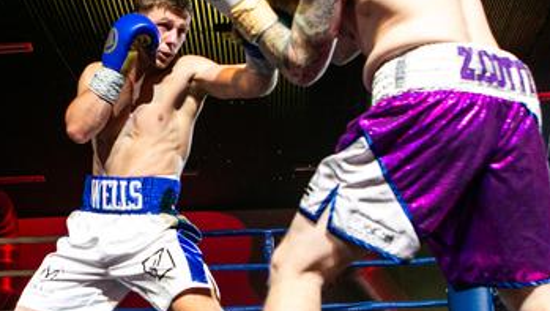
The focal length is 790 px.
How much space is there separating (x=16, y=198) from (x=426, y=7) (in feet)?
29.3

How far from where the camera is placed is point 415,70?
1.31 m

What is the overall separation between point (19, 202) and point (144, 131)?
7.93 m

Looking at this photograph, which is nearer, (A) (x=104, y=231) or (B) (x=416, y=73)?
(B) (x=416, y=73)

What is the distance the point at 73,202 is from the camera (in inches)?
377

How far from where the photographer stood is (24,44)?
252 inches

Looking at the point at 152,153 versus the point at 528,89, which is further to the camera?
the point at 152,153

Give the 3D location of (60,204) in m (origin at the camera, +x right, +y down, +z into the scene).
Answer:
(-2.66, 0.61, 9.71)

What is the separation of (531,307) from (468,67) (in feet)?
1.32

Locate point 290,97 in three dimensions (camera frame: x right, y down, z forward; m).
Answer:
(0.15, -0.55, 7.41)

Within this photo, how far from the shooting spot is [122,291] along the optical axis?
226 cm

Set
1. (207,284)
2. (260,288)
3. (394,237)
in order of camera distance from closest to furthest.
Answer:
(394,237), (207,284), (260,288)

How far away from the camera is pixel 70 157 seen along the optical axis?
8.50 metres

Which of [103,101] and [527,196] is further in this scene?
[103,101]

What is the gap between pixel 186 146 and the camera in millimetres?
2371

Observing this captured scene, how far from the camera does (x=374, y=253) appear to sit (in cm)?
127

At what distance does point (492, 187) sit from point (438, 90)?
7.0 inches

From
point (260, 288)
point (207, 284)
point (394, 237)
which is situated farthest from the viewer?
point (260, 288)

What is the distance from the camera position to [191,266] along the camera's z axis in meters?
2.08

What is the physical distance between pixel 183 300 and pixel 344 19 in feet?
2.96

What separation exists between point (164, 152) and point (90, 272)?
1.31 feet

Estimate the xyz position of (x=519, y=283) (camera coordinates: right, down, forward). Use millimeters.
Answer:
(393, 205, 1285)

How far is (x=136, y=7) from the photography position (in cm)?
237
